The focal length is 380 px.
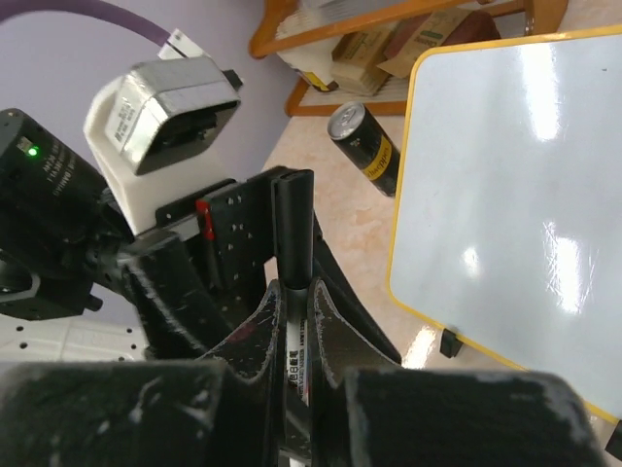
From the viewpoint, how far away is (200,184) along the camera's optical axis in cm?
18.3

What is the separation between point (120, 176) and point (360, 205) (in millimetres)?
460

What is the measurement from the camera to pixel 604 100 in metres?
0.264

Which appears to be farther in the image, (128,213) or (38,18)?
(38,18)

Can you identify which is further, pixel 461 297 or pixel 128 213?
pixel 461 297

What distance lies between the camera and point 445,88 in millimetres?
363

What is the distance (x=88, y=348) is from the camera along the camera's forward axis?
441mm

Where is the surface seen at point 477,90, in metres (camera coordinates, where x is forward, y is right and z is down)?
(0.337, 0.149, -0.130)

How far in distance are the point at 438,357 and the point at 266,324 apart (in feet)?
1.207

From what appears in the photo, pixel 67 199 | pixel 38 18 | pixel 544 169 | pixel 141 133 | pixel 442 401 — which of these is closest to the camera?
pixel 442 401

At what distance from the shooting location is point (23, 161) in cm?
17.2

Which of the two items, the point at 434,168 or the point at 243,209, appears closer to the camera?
the point at 243,209

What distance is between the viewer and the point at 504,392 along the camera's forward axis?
0.034 metres

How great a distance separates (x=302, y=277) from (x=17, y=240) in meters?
0.157

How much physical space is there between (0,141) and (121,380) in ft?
0.614

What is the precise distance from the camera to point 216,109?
0.152 m

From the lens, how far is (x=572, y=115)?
0.918 feet

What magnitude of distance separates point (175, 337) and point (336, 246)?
1.468 feet

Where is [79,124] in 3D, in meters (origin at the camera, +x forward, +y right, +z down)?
(0.626, -0.385, -0.187)

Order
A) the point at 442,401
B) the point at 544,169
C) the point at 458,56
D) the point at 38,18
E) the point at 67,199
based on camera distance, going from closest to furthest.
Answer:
the point at 442,401, the point at 67,199, the point at 544,169, the point at 458,56, the point at 38,18

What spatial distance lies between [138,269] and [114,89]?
7.3 centimetres

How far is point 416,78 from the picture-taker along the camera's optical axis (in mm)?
388

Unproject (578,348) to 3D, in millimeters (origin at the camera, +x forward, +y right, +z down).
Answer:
(297, 212, 88)
